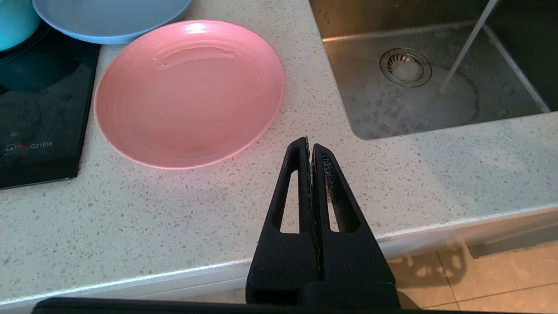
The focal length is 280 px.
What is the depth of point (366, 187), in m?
0.274
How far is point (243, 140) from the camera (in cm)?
29.0
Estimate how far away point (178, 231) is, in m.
0.261
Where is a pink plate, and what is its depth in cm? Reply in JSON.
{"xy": [189, 93], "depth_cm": 33.9}
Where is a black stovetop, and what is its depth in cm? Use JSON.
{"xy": [39, 131], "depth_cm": 30.6}
